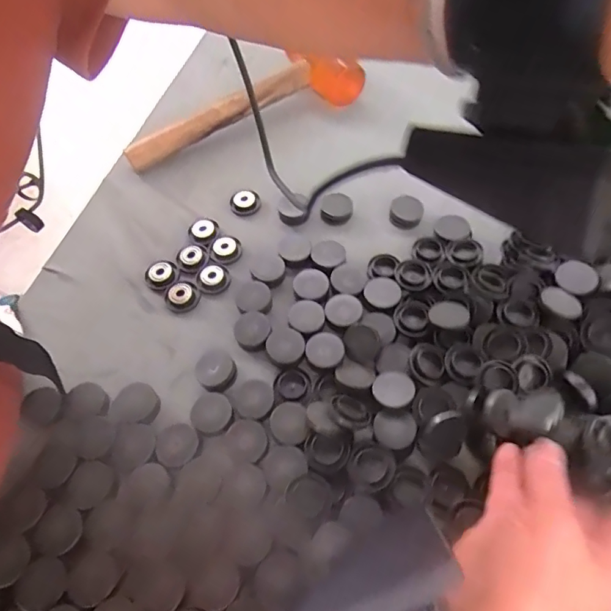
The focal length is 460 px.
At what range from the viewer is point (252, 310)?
42.2 cm

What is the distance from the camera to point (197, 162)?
53.5 cm

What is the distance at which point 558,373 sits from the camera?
35.7 centimetres

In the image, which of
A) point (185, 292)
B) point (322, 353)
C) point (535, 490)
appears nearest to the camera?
point (535, 490)

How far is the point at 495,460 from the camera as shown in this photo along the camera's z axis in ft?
0.961

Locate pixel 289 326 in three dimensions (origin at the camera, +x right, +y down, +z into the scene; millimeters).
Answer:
(-14, 19, 409)

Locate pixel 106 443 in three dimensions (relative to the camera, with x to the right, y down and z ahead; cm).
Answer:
(-15.8, 11.0, 36.9)

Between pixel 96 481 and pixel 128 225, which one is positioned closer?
pixel 96 481

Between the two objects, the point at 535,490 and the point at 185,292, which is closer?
the point at 535,490

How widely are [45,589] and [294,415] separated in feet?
0.665

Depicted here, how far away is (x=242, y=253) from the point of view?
47.4cm

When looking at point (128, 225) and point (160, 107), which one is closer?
point (128, 225)

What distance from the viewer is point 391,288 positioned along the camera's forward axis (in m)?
0.423

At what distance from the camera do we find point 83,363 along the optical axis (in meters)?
0.404

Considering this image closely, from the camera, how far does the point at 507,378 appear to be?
0.347 meters

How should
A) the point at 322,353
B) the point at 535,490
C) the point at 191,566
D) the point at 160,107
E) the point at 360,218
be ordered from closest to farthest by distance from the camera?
the point at 535,490
the point at 191,566
the point at 322,353
the point at 360,218
the point at 160,107

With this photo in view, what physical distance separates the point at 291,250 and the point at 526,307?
21.5cm

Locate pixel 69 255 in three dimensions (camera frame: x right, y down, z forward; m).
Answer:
(-0.241, -0.051, 0.474)

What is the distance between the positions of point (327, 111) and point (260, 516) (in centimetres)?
45.1

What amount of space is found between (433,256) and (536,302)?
10.1 centimetres

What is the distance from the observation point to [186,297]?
1.431 feet

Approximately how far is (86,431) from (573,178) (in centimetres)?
37.6

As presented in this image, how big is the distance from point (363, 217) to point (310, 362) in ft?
0.579
